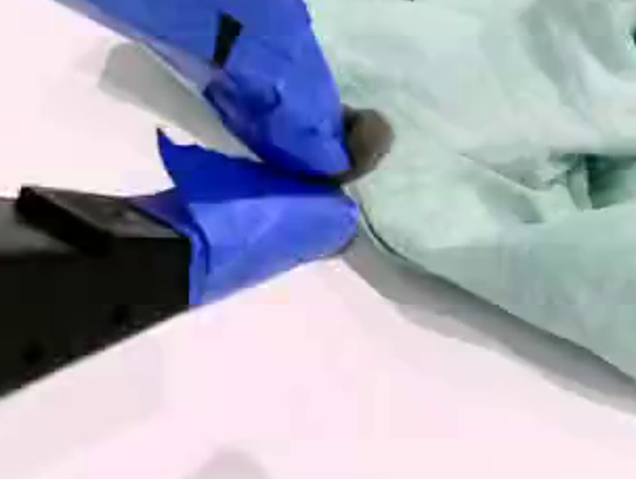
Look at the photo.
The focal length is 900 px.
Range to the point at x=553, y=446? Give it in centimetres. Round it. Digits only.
15
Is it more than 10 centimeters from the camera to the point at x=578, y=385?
yes
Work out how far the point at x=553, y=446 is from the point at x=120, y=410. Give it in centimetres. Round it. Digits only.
8
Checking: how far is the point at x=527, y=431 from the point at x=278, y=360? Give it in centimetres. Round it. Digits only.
5
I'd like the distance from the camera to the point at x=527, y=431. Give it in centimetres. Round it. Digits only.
16
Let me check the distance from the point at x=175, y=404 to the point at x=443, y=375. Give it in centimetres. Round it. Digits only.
5
